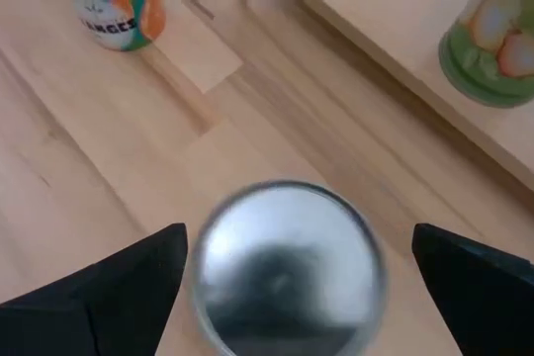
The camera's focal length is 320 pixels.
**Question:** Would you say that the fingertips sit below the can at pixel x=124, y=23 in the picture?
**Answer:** yes

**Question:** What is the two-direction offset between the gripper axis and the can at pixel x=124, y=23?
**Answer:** left: 0.120 m; up: 0.081 m

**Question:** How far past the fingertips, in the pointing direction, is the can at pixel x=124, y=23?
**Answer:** 0.161 m

